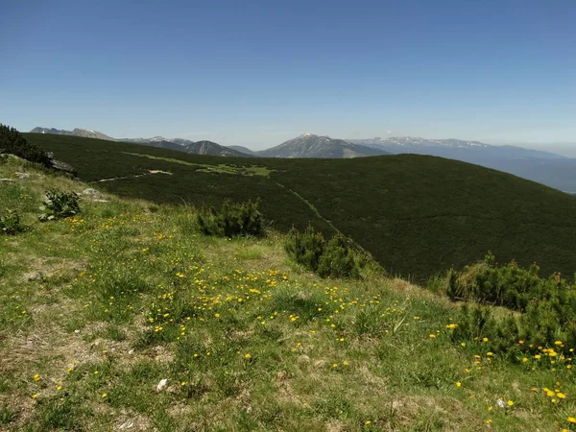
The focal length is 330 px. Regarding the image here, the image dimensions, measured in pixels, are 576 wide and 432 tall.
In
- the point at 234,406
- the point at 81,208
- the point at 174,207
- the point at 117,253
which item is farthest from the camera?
the point at 174,207

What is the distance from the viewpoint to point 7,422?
436 centimetres

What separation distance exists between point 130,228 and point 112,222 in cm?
167

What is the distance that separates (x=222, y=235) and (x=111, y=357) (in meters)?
8.16

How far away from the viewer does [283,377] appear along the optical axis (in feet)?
17.5

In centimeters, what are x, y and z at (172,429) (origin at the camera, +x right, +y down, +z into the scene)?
(-149, 276, 430)

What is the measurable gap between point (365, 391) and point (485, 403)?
1.64 metres

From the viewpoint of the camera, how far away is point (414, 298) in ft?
28.6

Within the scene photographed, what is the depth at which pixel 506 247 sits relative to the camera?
2218 inches

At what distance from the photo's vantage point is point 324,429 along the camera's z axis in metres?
4.25

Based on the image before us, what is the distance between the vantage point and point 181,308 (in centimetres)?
731

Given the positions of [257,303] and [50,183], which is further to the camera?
[50,183]

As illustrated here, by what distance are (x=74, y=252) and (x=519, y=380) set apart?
12.0 meters

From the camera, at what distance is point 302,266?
1107cm

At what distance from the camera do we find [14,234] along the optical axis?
480 inches

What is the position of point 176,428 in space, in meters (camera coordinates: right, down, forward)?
(-1.45, 2.75, 4.32)

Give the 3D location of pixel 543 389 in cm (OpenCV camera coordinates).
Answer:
(362, 245, 471)

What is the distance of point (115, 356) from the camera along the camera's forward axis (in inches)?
231

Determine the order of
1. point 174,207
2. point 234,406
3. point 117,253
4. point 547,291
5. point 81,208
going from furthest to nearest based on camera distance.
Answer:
point 174,207
point 81,208
point 117,253
point 547,291
point 234,406

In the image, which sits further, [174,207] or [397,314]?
[174,207]

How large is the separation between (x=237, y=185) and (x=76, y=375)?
70.2 metres

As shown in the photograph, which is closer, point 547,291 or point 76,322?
point 76,322

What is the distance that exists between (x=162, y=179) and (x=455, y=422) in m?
73.5
